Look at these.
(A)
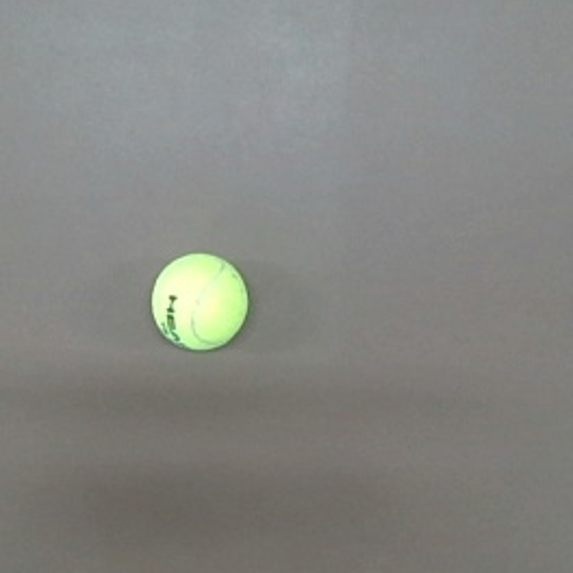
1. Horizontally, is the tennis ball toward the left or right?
left
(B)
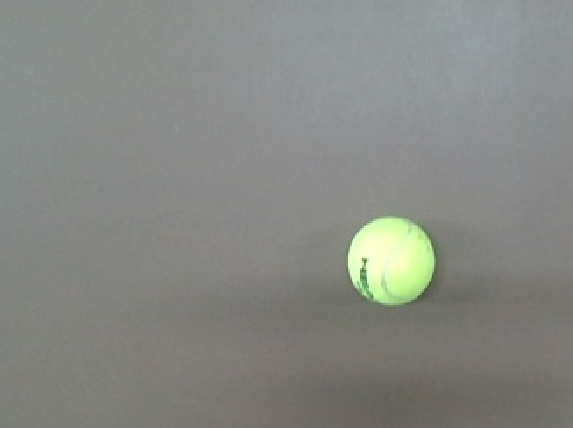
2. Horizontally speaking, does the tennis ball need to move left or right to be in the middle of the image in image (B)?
left
